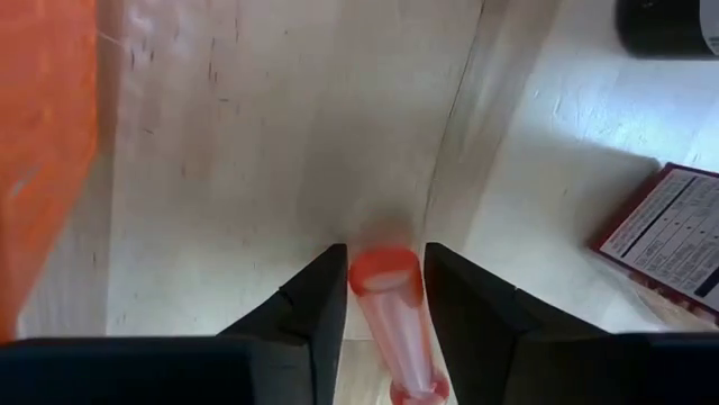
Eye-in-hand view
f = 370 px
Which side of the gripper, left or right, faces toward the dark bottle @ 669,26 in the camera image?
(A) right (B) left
(A) right

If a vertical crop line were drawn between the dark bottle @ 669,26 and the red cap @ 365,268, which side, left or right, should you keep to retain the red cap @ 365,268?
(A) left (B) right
(A) left

